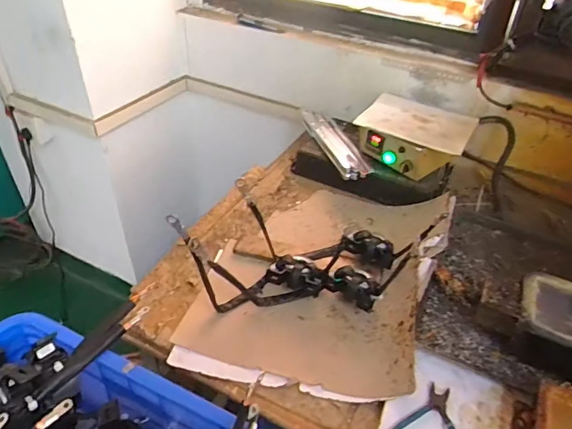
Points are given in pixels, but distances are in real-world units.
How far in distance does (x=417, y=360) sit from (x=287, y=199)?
1.636 ft

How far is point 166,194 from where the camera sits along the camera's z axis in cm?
171.3

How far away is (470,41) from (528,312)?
73.4cm

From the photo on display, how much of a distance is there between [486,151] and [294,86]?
1.946ft

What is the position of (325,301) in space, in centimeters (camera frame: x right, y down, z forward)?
(7.4, 16.1, 80.0)

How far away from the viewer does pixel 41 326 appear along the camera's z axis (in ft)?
2.105

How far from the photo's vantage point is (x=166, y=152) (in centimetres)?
164.8

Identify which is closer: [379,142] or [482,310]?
[482,310]

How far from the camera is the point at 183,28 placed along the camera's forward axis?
1.399 m

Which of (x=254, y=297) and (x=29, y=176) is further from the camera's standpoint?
(x=29, y=176)

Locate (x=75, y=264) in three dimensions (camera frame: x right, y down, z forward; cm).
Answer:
(-93.9, 22.1, 197.9)

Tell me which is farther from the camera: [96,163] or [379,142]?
[96,163]

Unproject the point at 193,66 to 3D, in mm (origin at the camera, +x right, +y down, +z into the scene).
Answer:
(-312, -504, 1464)

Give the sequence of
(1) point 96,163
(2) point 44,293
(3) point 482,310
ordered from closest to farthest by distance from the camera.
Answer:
(3) point 482,310 < (1) point 96,163 < (2) point 44,293

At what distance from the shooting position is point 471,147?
3.903 feet

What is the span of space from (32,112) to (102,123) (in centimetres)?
25.2

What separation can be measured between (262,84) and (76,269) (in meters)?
1.223

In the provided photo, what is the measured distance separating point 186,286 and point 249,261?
0.440ft

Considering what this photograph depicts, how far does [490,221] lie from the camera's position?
988mm

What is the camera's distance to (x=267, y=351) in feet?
2.438

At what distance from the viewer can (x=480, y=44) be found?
1.060 metres

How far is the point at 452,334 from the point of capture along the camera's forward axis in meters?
0.724

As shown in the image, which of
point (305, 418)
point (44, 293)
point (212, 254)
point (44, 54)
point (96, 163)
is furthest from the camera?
point (44, 293)
